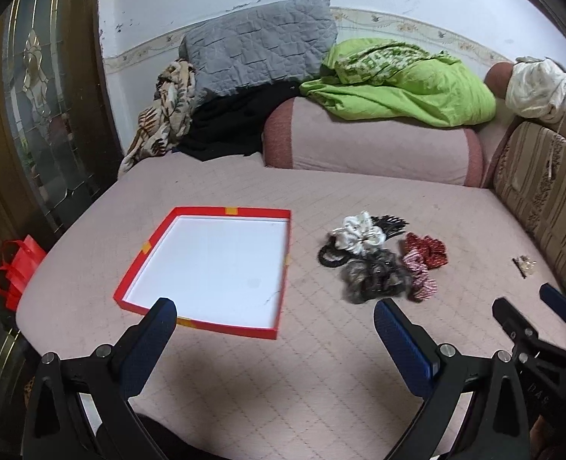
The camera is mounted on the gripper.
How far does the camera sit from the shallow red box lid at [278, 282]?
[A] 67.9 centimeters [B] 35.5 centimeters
B

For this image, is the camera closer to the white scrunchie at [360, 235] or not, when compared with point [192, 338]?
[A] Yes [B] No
B

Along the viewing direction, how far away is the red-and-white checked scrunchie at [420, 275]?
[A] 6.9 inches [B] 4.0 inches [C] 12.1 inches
C

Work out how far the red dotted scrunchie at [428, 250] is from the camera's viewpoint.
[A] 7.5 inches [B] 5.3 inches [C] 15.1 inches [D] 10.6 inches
C

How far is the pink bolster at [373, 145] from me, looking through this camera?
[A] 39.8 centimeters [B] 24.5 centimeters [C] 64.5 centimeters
C

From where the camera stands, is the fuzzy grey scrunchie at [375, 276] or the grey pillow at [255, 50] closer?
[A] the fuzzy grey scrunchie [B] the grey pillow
A

